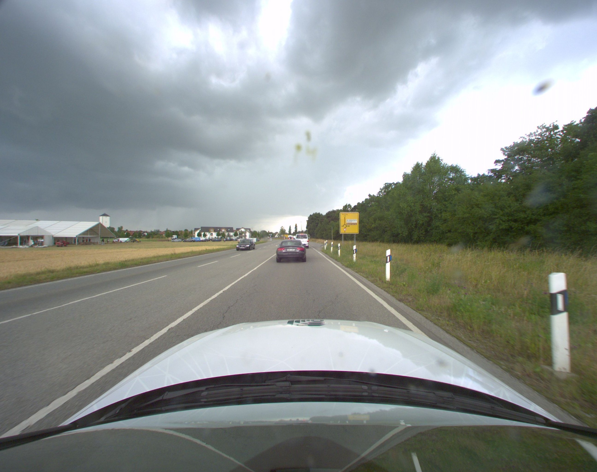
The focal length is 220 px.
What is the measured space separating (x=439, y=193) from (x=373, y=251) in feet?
36.8

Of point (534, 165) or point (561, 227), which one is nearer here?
point (561, 227)

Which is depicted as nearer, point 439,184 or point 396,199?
point 439,184

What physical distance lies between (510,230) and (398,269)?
12.0 meters

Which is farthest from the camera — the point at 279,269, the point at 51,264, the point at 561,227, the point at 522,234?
the point at 51,264

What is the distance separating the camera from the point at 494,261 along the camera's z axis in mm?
8360

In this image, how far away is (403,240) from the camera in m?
29.2

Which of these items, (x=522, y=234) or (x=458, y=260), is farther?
(x=522, y=234)

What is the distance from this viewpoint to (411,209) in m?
24.2

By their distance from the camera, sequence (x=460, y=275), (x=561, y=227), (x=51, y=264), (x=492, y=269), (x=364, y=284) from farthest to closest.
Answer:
(x=51, y=264) > (x=561, y=227) > (x=460, y=275) > (x=492, y=269) > (x=364, y=284)

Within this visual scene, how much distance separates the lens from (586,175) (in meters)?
10.3

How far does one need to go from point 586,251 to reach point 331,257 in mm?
12945

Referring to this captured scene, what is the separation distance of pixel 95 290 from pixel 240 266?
5.98 m

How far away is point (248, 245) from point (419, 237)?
21139 mm

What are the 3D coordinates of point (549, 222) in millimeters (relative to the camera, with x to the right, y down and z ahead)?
(13877, -645, 12565)

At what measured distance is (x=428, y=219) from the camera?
24011mm

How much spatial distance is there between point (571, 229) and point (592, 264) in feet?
21.2

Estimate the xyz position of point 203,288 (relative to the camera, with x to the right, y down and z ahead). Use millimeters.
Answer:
(-3023, 1609, 6769)

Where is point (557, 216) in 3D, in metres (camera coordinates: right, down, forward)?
(13.31, -0.96, 11.68)

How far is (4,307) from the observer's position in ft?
17.6

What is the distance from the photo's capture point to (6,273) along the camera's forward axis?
36.3 ft

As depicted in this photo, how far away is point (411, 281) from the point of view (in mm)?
6395

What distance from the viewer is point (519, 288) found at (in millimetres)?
5426
